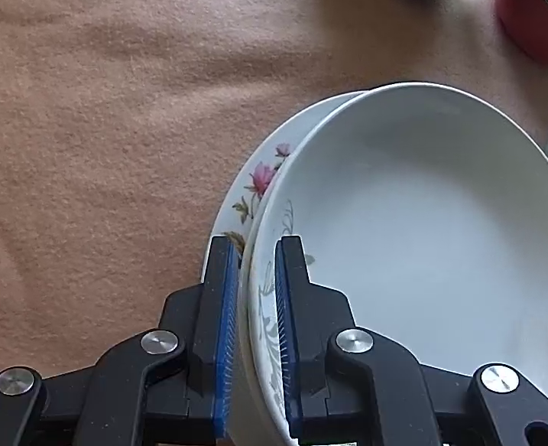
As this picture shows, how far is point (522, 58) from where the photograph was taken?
0.318 meters

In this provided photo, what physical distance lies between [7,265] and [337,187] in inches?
5.15

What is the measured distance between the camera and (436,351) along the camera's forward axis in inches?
7.69

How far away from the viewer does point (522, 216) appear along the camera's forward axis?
205mm

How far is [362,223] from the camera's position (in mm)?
184

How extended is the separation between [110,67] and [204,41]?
4.7 cm

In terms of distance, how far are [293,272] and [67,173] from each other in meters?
0.117

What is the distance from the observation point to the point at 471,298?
0.200m

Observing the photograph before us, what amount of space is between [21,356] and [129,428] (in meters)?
0.120

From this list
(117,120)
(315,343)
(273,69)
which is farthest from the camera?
(273,69)

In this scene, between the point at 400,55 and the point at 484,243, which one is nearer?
the point at 484,243

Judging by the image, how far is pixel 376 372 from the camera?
76 mm

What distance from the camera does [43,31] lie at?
0.185m

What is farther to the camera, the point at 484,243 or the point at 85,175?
the point at 484,243

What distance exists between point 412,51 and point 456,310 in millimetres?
159

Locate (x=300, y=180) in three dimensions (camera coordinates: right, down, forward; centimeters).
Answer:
(0.9, -1.4, 15.8)

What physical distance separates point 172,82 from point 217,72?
2.3 centimetres

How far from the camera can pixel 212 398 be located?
76mm

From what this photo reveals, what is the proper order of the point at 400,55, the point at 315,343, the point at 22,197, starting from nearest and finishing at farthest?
the point at 315,343
the point at 22,197
the point at 400,55

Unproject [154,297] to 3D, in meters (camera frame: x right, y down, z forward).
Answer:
(-0.046, 0.030, 0.180)

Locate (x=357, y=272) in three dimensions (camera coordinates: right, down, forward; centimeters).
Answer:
(3.2, 2.0, 18.3)

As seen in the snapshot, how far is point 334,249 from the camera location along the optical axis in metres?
0.178

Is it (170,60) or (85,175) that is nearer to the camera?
(85,175)
